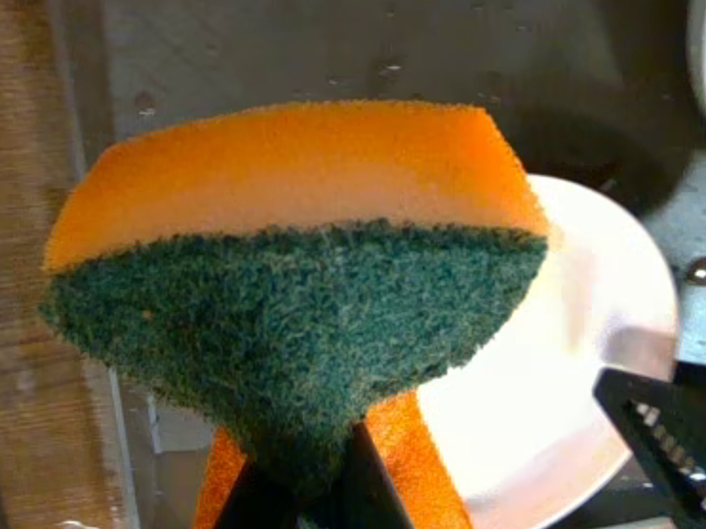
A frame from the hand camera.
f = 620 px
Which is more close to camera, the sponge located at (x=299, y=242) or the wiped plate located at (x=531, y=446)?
The sponge.
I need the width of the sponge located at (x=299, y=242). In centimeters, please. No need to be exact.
5cm.
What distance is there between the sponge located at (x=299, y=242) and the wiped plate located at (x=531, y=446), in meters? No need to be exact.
0.27m.
